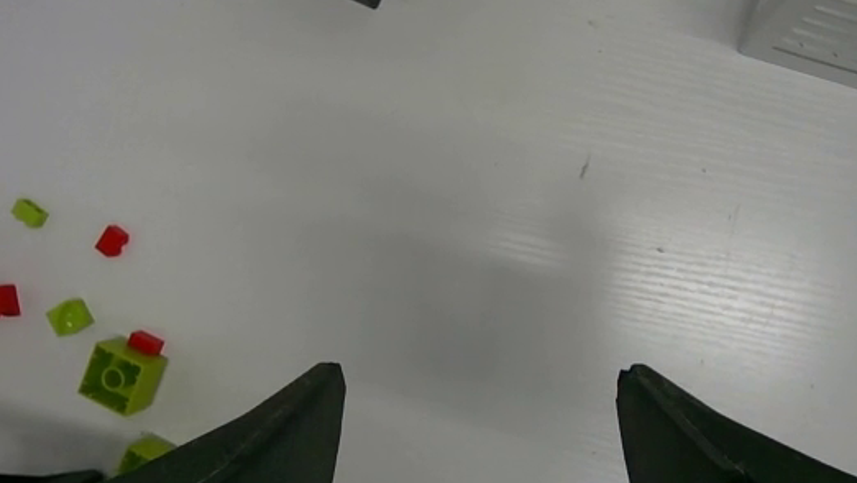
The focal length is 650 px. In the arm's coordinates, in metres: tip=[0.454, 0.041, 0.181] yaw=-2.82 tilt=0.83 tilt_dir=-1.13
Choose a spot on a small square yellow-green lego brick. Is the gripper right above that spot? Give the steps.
Small square yellow-green lego brick: pixel (28, 212)
Going straight down, the gripper lands at: (532, 310)
Offset right in the image ≈ -0.289 m
Offset up in the image ≈ 0.056 m
Image right, in the arm's axes = (cos(yaw), sin(yaw)) = (cos(-2.82), sin(-2.82)) = (-0.949, -0.316)
Image up, in the arm's axes = (-sin(yaw), cos(yaw)) = (0.316, -0.949)
Move = offset right × image right + offset up × image up = -0.289 × (-0.949, -0.316) + 0.056 × (0.316, -0.949) = (0.292, 0.038) m
Target = tip + move = (0.454, 0.041) + (0.292, 0.038) = (0.746, 0.079) m
Length of the move = √(0.292² + 0.038²) = 0.294 m
Lined up (within 0.02 m)? 0.294 ≥ 0.02, so no
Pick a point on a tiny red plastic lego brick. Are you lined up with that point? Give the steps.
Tiny red plastic lego brick: pixel (112, 240)
Going straight down, the gripper lands at: (532, 310)
Offset right in the image ≈ -0.237 m
Offset up in the image ≈ 0.040 m
Image right, in the arm's axes = (cos(yaw), sin(yaw)) = (cos(-2.82), sin(-2.82)) = (-0.949, -0.316)
Image up, in the arm's axes = (-sin(yaw), cos(yaw)) = (0.316, -0.949)
Move = offset right × image right + offset up × image up = -0.237 × (-0.949, -0.316) + 0.040 × (0.316, -0.949) = (0.238, 0.037) m
Target = tip + move = (0.454, 0.041) + (0.238, 0.037) = (0.692, 0.078) m
Length of the move = √(0.238² + 0.037²) = 0.241 m
Lined up (within 0.02 m)? 0.241 ≥ 0.02, so no
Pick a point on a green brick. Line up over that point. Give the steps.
Green brick: pixel (123, 377)
Going straight down, the gripper lands at: (532, 310)
Offset right in the image ≈ -0.221 m
Offset up in the image ≈ -0.035 m
Image right, in the arm's axes = (cos(yaw), sin(yaw)) = (cos(-2.82), sin(-2.82)) = (-0.949, -0.316)
Image up, in the arm's axes = (-sin(yaw), cos(yaw)) = (0.316, -0.949)
Move = offset right × image right + offset up × image up = -0.221 × (-0.949, -0.316) + (-0.035) × (0.316, -0.949) = (0.199, 0.103) m
Target = tip + move = (0.454, 0.041) + (0.199, 0.103) = (0.653, 0.144) m
Length of the move = √(0.199² + 0.103²) = 0.224 m
Lined up to begin with (within 0.02 m)? 0.224 ≥ 0.02, so no
